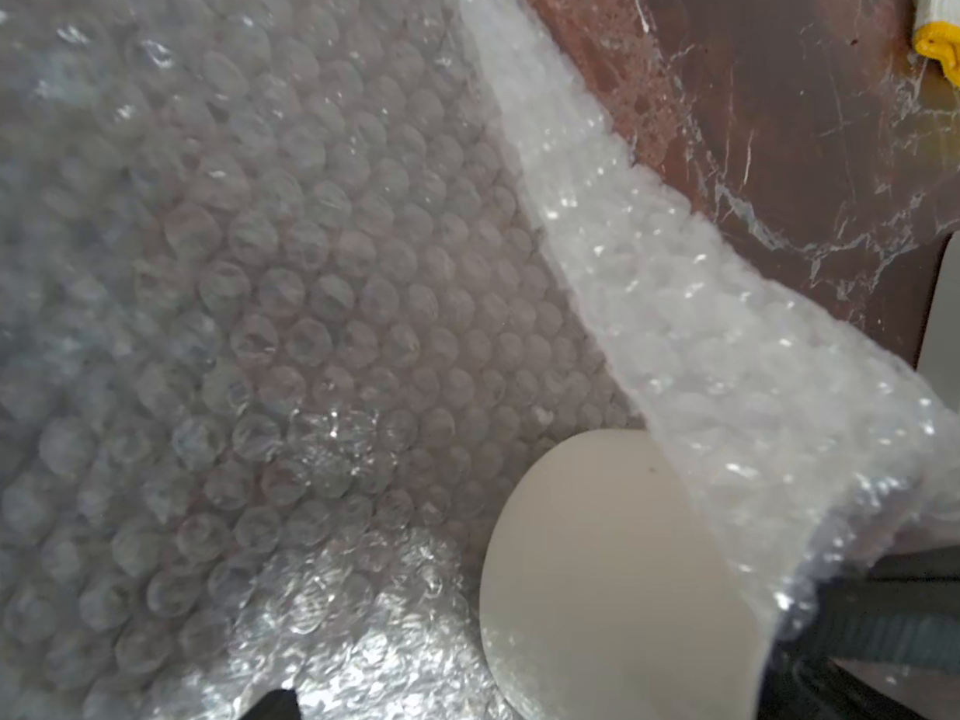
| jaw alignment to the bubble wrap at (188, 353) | Left 6.8 centimetres, then up 5.0 centimetres |
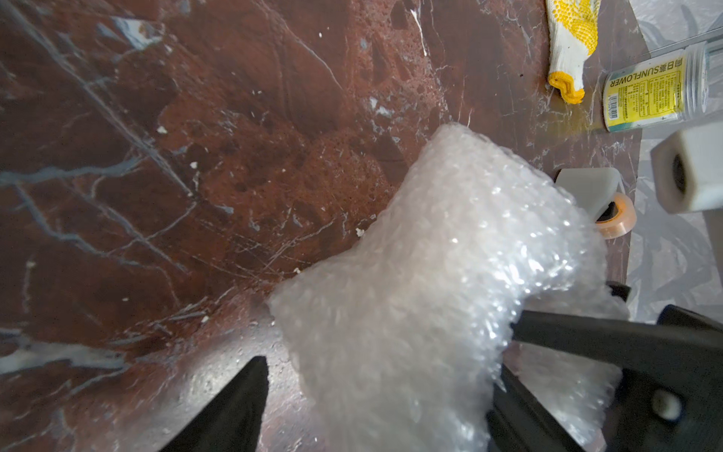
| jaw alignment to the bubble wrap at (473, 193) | Right 4.1 centimetres, then up 5.6 centimetres |
